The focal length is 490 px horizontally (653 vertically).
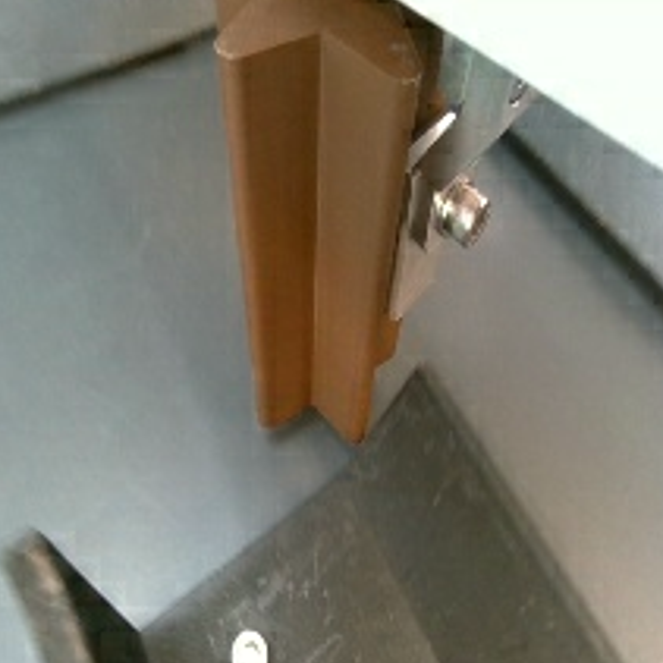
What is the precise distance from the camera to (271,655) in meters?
0.139

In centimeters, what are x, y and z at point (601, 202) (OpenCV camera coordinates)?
(12.0, -4.3, 22.0)

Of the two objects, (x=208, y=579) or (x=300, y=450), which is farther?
(x=300, y=450)

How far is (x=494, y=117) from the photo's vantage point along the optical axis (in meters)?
0.111

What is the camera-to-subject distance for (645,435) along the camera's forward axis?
187 mm

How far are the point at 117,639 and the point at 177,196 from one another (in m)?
0.152

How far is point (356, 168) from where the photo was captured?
109 millimetres

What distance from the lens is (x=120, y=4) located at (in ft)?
0.827

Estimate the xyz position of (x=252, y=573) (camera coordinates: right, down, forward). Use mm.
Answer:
(-24, 55, 149)

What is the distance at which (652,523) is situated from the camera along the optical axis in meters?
0.172

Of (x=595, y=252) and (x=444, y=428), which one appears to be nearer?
(x=444, y=428)

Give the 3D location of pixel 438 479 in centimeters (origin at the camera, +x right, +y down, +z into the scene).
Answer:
(3.1, 3.2, 14.4)

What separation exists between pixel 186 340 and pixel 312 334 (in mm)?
64

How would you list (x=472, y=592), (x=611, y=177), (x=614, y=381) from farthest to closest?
(x=611, y=177) → (x=614, y=381) → (x=472, y=592)

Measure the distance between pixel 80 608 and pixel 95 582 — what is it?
0.224ft

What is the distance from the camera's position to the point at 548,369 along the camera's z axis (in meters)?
0.197

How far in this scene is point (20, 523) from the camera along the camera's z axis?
15.6 cm

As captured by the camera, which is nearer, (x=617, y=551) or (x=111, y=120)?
(x=617, y=551)

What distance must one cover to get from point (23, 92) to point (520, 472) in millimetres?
262

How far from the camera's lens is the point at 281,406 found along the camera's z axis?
0.546 ft

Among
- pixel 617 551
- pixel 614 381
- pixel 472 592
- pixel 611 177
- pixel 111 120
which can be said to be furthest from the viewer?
pixel 111 120

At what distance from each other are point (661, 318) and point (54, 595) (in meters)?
0.230

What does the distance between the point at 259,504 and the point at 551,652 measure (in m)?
0.091
